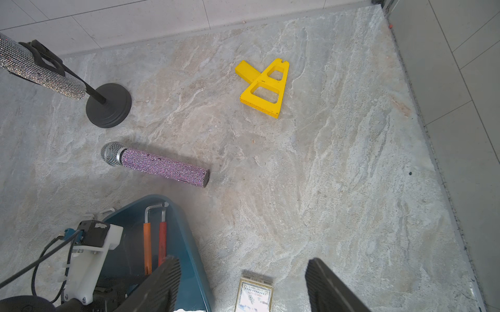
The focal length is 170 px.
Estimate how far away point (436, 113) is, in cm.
36.0
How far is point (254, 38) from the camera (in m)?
0.486
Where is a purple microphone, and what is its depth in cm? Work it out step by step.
Location: (117, 155)
Edges: (101, 150), (209, 176)
Span in the image = √((209 - 101)² + (176 - 150)²) = 111 px
Real span ≈ 26.1 cm
Distance = focal length × real span / span in the image = 170 × 26.1 / 111 = 40.0 cm
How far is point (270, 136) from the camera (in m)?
0.406
